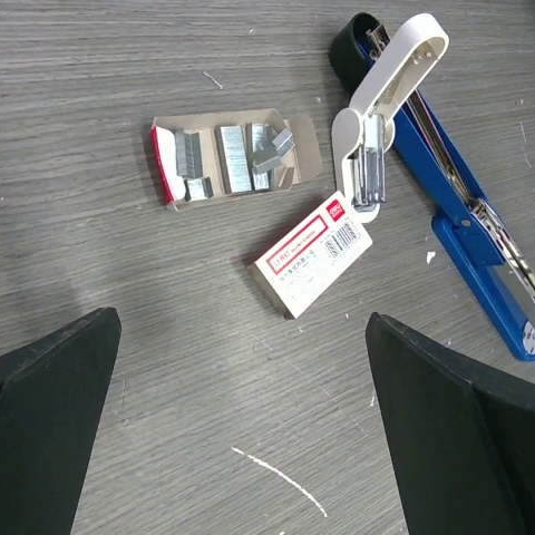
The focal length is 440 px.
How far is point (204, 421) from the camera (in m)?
0.222
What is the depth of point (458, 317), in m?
0.313
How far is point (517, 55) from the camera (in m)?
0.354
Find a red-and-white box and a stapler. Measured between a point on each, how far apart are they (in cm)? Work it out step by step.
Red-and-white box: at (305, 262), depth ≈ 23.3 cm
Stapler: at (472, 231), depth ≈ 28.9 cm
Offset across the image ≈ 12.0 cm
Depth offset = 28.9 − 23.3 = 5.6 cm
Straight-line distance = √(offset across the image² + depth offset²) = √(12.0² + 5.6²) = 13.2 cm
